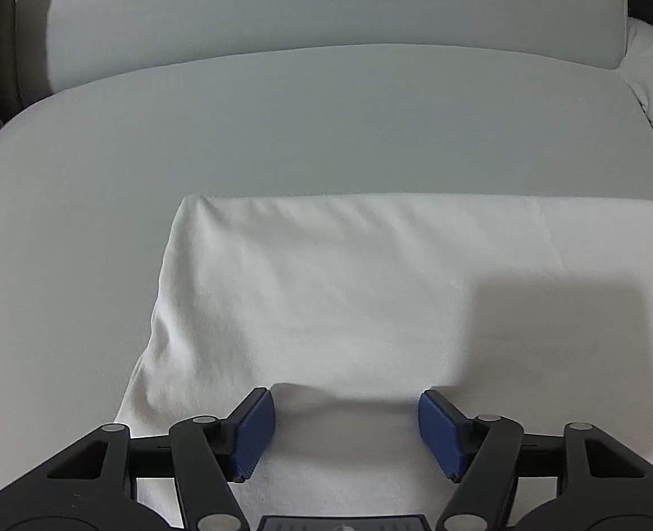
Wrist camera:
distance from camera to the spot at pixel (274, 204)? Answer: 0.243 m.
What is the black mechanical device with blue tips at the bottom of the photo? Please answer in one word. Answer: Gripper
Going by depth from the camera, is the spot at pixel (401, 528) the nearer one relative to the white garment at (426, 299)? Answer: Yes
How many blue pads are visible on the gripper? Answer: Two pads
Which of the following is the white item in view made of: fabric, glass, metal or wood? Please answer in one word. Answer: Fabric
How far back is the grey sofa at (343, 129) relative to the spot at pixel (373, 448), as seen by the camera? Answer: Close to 0.160 m.
